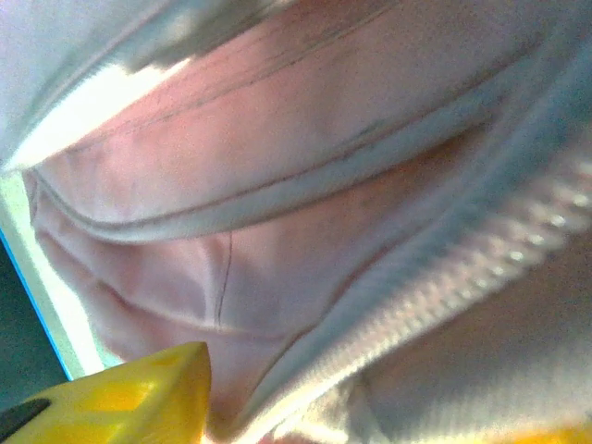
- distance camera pixel <455, 119>
Answer in a sentence.
- Pixel <455, 119> lies at roughly 6.8 cm from the camera.
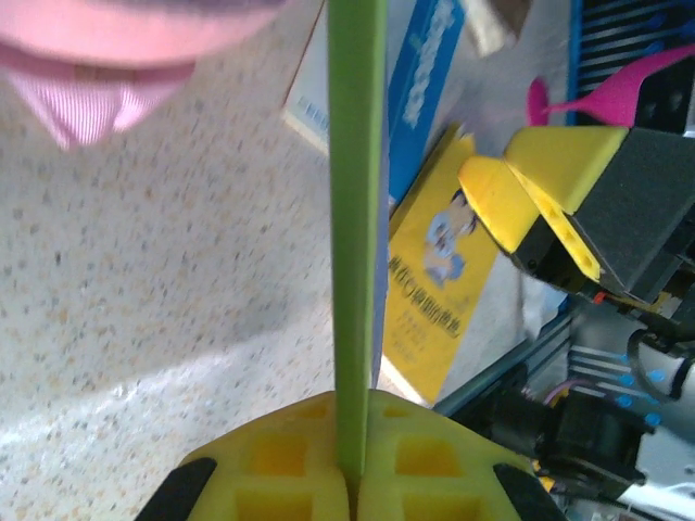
- distance camera pixel <201, 149>
Answer in a sentence.
- Pixel <201, 149> lies at roughly 21.5 cm from the camera.
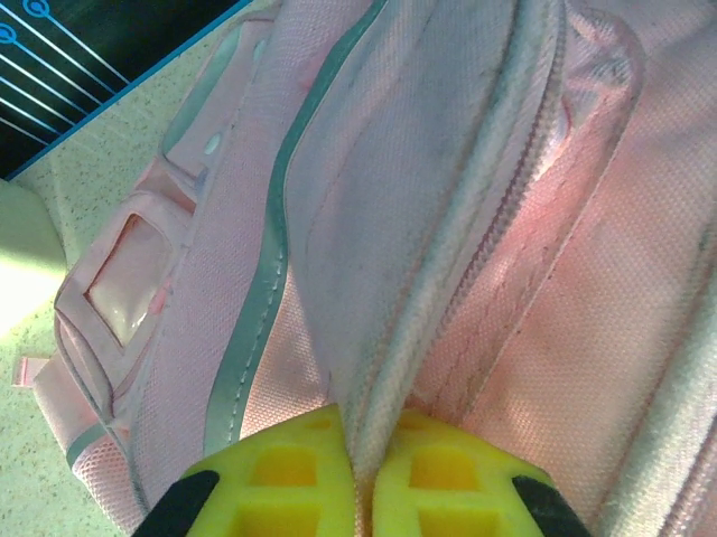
- distance camera pixel <163, 62>
Answer in a sentence.
- Pixel <163, 62> lies at roughly 42.8 cm from the camera.
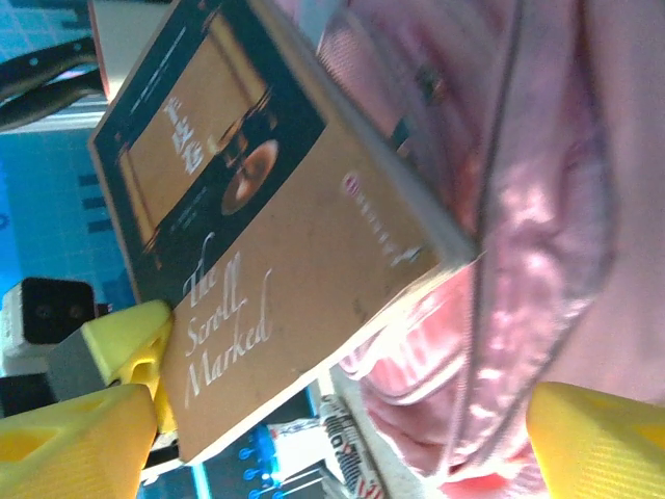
- distance camera pixel <457, 107>
Answer in a sentence.
- Pixel <457, 107> lies at roughly 14.5 cm from the camera.
